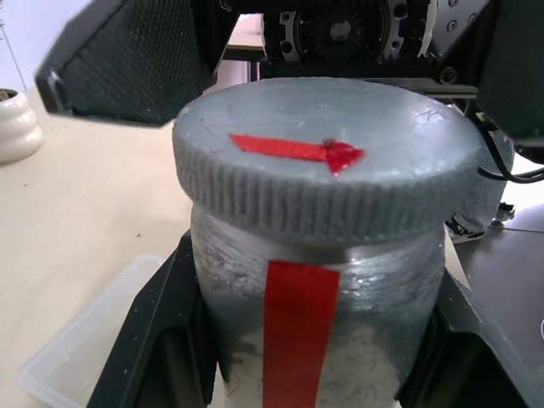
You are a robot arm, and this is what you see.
- camera distance difference the spot at <101, 194> vs the spot at <208, 348>: 32.9 cm
- depth to the spot at <117, 235>: 33.3 cm
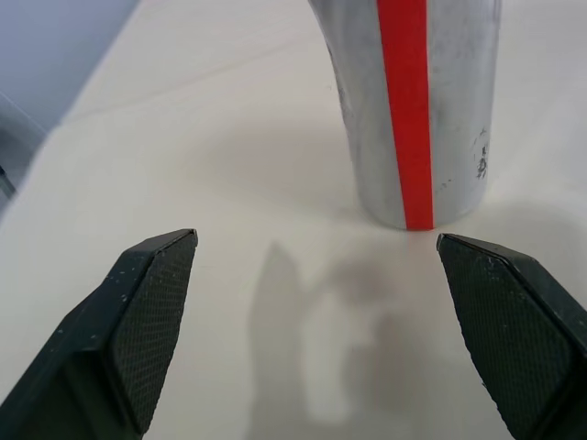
- camera distance difference the spot at <361, 384> vs the spot at <105, 302>: 5.6 cm
- depth to the spot at <366, 266>: 14.8 cm
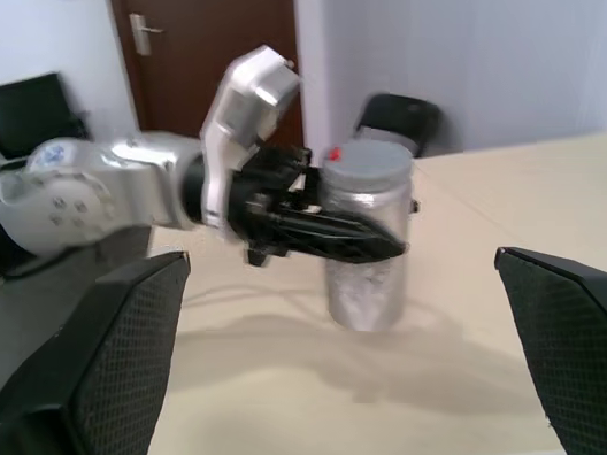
- depth to the spot at <104, 213>: 29.1 cm
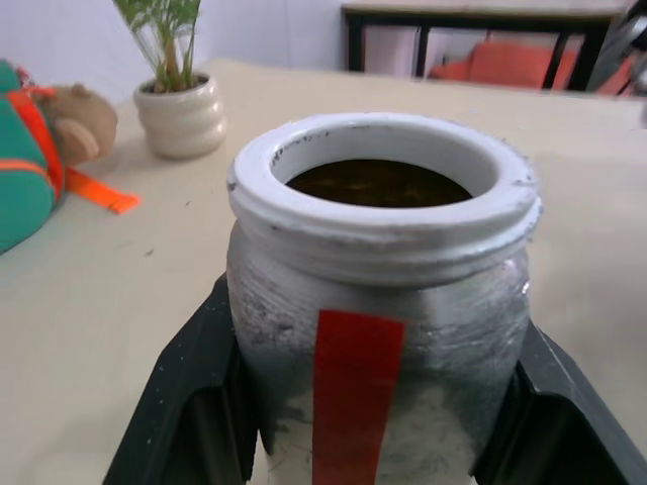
- depth to the spot at <449, 455>: 6.2 cm
